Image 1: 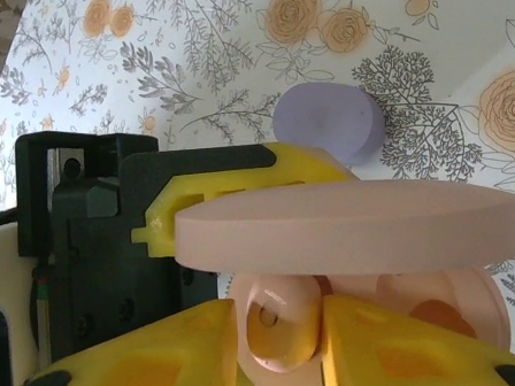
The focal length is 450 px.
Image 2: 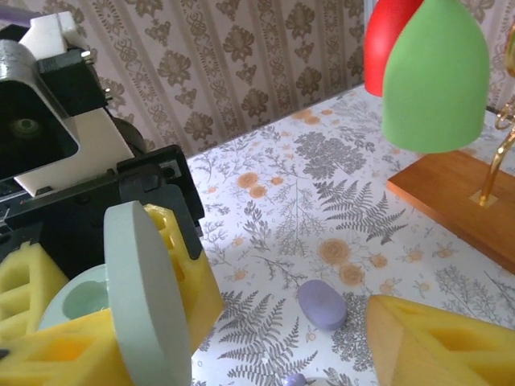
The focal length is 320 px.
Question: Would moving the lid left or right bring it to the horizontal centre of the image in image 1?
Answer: left

